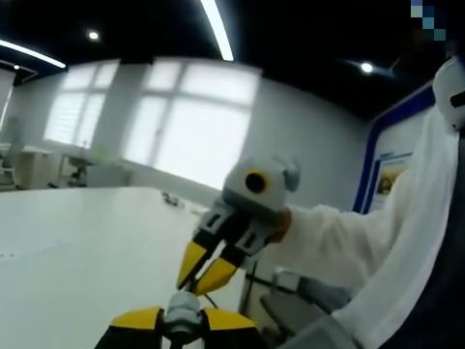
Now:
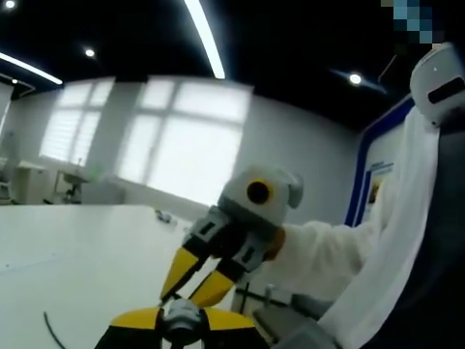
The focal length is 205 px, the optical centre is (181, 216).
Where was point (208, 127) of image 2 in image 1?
[216, 109]
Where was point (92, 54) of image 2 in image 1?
[96, 37]
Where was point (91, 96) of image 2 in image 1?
[95, 78]
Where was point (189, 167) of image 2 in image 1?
[197, 149]
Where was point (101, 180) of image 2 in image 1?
[107, 162]
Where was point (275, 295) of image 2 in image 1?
[282, 281]
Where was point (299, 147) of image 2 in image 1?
[308, 132]
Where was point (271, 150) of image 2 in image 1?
[279, 134]
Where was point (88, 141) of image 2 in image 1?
[93, 124]
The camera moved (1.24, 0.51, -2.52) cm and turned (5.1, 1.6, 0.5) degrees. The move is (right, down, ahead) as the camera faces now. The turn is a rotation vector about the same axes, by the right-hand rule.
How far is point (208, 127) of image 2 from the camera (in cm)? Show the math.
Same point in image 1: (216, 109)
Lens distortion: too large to triangulate
Depth ≈ 245.1 cm
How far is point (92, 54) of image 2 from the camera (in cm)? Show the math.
Same point in image 1: (96, 37)
Lens distortion: too large to triangulate
Depth ≈ 188.9 cm
